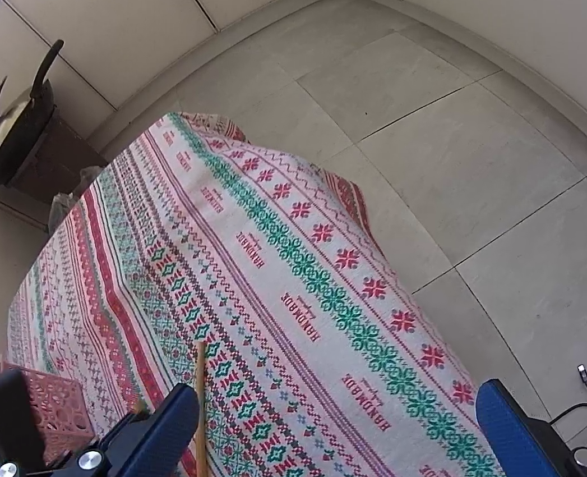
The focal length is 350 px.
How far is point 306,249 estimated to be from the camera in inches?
9.74

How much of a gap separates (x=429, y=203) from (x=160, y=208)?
395 mm

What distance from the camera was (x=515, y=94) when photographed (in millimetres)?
545

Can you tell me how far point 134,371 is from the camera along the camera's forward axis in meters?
0.267

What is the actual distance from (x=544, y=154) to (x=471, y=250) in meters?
0.240

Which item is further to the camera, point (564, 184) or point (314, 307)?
point (564, 184)

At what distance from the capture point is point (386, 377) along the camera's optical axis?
0.594ft

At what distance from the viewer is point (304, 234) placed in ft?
0.834

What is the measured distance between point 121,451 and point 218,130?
50.9 cm

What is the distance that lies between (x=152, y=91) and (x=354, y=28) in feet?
2.187

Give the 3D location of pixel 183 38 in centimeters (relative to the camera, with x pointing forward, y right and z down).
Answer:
(93.3, -36.7, -64.6)

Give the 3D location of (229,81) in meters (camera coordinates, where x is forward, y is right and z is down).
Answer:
(0.938, -0.199, -0.466)

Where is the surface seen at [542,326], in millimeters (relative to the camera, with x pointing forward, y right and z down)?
(365, 334, 108)

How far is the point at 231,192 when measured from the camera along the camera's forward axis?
30.7cm

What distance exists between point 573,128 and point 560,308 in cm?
36.0

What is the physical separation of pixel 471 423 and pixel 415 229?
1.264 feet

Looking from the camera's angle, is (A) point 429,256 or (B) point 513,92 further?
(B) point 513,92

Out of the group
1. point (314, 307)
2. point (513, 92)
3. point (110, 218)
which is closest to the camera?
point (314, 307)

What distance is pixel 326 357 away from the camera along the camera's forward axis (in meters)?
0.206

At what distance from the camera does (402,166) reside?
1.863ft

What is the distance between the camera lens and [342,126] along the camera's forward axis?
0.667 metres

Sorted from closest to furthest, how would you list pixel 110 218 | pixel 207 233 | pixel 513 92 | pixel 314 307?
pixel 314 307 < pixel 207 233 < pixel 110 218 < pixel 513 92

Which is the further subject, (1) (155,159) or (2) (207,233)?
(1) (155,159)
